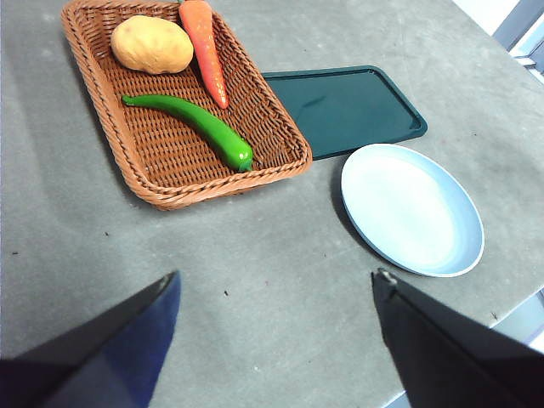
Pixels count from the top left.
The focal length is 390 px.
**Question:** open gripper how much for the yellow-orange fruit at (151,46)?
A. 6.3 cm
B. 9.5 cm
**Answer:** A. 6.3 cm

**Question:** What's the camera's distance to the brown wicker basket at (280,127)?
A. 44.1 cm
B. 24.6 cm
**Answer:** A. 44.1 cm

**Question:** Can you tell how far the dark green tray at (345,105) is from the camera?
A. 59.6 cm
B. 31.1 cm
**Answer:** A. 59.6 cm

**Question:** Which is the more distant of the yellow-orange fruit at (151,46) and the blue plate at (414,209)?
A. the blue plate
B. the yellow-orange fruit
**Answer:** A. the blue plate

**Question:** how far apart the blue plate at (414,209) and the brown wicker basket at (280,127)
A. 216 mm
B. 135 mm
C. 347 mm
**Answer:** A. 216 mm

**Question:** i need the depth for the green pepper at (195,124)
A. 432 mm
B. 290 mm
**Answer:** A. 432 mm

